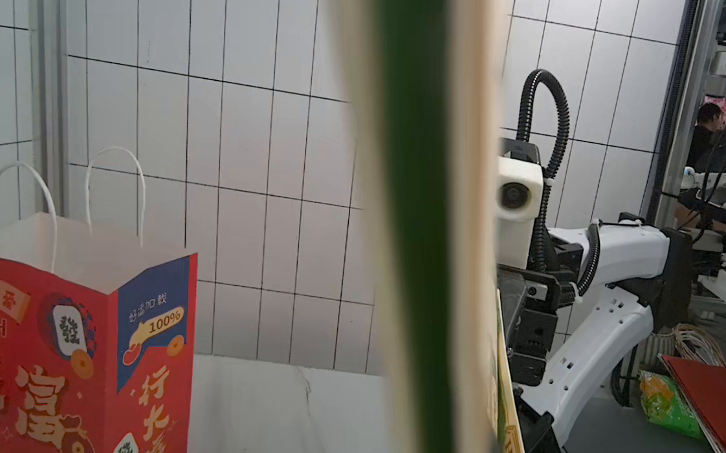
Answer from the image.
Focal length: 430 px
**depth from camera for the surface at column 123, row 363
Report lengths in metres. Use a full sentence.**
The surface at column 123, row 363 lies at roughly 0.459 m from the camera.

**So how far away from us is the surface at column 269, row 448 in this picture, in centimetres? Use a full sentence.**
The camera is separated from the surface at column 269, row 448 by 63.4 cm.

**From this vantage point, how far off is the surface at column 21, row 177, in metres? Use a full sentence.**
The camera is separated from the surface at column 21, row 177 by 0.771 m.

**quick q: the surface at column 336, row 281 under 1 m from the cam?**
Yes

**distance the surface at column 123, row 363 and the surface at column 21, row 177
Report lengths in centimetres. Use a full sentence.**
The actual distance between the surface at column 123, row 363 and the surface at column 21, row 177 is close to 47.0 cm.

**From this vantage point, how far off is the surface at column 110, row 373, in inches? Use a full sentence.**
Seen from the camera, the surface at column 110, row 373 lies at a depth of 17.6 in.

